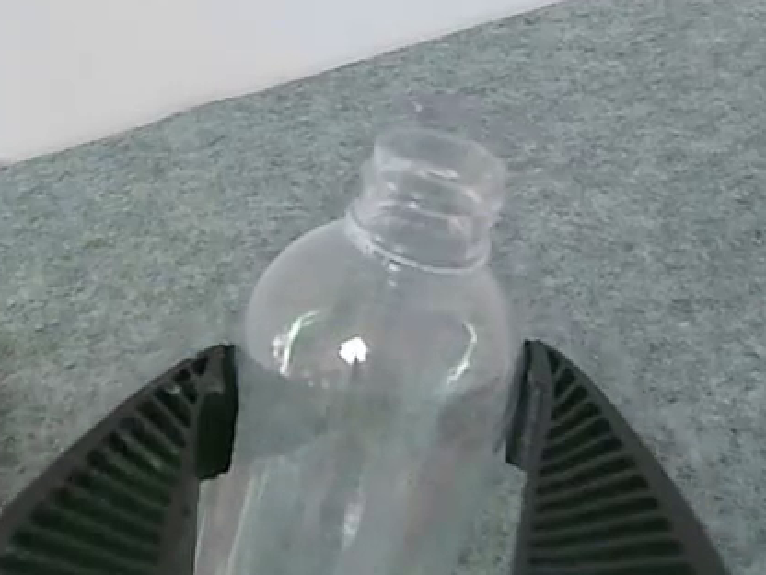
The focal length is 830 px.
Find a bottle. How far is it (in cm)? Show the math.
Pixel: (383, 345)
Opposite edges: (240, 366), (502, 425)
Apparent size = sqrt((502 - 240)**2 + (425 - 366)**2) = 269 px
Actual size ~ 4.2 cm
Distance = focal length * actual size / apparent size = 830 * 4.2 / 269 = 13.0 cm
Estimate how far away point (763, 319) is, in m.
0.321
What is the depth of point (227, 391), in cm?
12.3
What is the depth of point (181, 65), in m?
0.478
